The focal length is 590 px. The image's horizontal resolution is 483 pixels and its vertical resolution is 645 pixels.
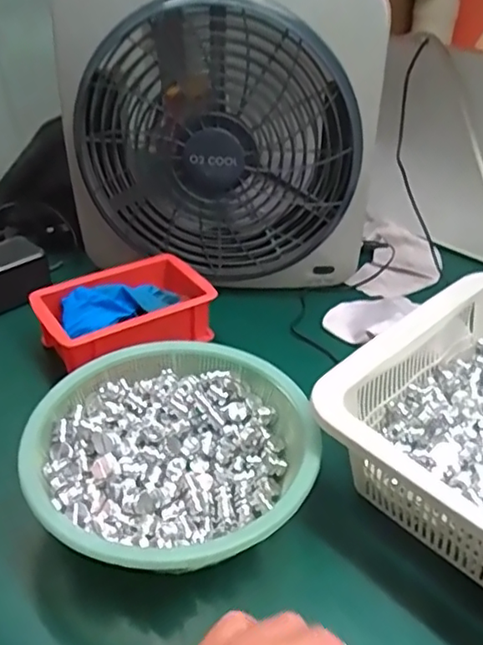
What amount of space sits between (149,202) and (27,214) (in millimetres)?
222

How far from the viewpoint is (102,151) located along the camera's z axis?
0.59 metres

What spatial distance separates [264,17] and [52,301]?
0.31m

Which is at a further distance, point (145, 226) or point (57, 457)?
point (145, 226)

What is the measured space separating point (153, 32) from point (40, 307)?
0.861ft

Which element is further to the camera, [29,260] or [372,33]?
[29,260]

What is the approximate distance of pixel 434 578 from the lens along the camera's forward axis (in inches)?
15.14

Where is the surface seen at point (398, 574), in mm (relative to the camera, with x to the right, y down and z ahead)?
(104, 166, 392)

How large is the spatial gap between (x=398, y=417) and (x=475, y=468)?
0.211ft

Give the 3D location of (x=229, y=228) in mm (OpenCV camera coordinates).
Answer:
(-13, -98, 616)

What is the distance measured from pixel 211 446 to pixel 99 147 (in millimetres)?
333

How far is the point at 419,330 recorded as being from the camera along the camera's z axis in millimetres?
445

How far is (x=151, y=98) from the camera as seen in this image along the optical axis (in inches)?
21.89

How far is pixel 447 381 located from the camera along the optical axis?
0.46 m

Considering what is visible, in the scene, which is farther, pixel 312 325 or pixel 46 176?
pixel 46 176

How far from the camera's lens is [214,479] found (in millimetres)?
418

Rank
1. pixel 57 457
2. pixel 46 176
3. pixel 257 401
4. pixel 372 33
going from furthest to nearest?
1. pixel 46 176
2. pixel 372 33
3. pixel 257 401
4. pixel 57 457

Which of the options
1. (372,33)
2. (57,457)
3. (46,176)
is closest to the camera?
(57,457)

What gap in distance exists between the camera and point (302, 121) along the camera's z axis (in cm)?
55.3

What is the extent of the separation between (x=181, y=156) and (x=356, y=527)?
0.36 meters

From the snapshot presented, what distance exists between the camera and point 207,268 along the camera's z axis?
0.65 m

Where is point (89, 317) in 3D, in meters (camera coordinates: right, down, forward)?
(-0.134, -0.004, 0.524)

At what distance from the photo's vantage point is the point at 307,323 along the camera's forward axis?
595 millimetres
